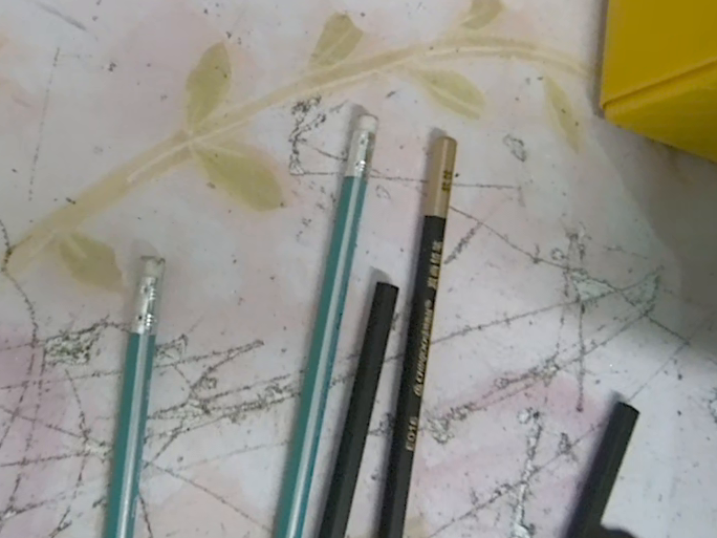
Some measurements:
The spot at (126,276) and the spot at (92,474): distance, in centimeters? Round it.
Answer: About 5 cm.
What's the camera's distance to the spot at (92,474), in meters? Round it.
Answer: The depth is 0.18 m.
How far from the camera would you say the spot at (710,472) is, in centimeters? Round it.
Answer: I'd estimate 27 cm.
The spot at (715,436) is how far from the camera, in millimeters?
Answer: Depth: 276 mm.
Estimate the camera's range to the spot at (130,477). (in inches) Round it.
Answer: It's roughly 7 in from the lens.
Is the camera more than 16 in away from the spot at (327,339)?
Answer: no
